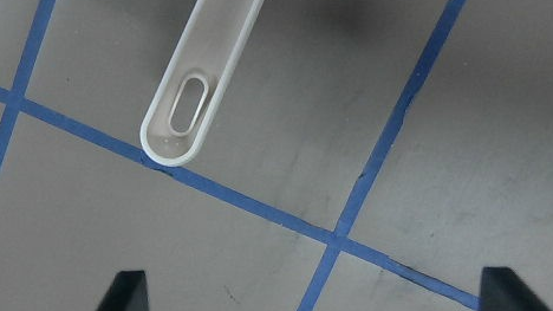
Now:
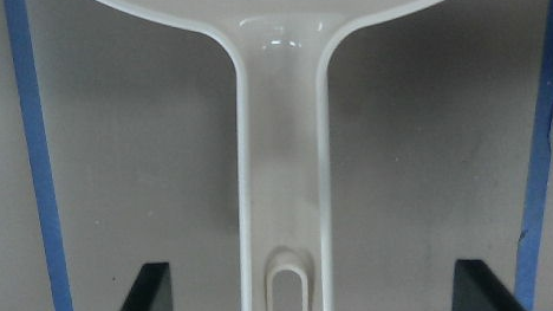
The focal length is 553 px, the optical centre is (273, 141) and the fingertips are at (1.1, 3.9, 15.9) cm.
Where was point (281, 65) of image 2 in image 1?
out of view
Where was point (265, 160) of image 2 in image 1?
[214, 8]
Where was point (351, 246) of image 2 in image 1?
[243, 132]
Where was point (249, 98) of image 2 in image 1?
out of view
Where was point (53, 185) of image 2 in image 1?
out of view
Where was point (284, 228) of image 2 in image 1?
[206, 59]
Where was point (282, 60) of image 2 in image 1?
out of view
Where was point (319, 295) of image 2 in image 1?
[209, 105]
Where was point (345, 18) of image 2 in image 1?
out of view
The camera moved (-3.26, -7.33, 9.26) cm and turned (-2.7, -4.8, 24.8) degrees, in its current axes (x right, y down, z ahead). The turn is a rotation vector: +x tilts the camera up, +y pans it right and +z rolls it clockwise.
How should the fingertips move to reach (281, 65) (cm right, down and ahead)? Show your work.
Match in image 1: out of view, so can't triangulate
Depth ~ 19.0 cm
Right of the camera = (x - centre x) * depth / focal length = (281 - 273) * 19.0 / 553 = 0.3 cm
Down from the camera = (y - centre y) * depth / focal length = (65 - 141) * 19.0 / 553 = -2.6 cm
Offset = (right, down, depth) - fingertips = (0.3, -2.6, 19.0) - (1.1, 3.9, 15.9) = (-0.8, -6.5, 3.1) cm
If I closed now, would that point be between the fingertips? no
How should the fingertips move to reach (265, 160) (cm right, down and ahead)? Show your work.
Match in image 1: (214, 8)
Lens distortion: small
Without the rotation = (214, 8) rotated by (2.7, 4.8, -24.8) degrees = (203, 10)
Shift in y = 10 - 160 = -150 px
Pixels from centre = 10 - 141 = -131 px
Depth = (focal length * move down - pixels from centre * move ahead) / shift = (553 * (-7.33) - (-131) * 9.26) / (-150) = (-4053.49 - (-1213.06)) / (-150) = -2840.43 / (-150) = 18.9 cm
Right of the camera = (x - centre x) * depth / focal length = (265 - 273) * 18.9 / 553 = -0.3 cm
Down from the camera = (y - centre y) * depth / focal length = (160 - 141) * 18.9 / 553 = 0.6 cm
Offset = (right, down, depth) - fingertips = (-0.3, 0.6, 18.9) - (1.1, 3.9, 15.9) = (-1.4, -3.3, 3.0) cm
If I closed now, would that point be between the fingertips? no
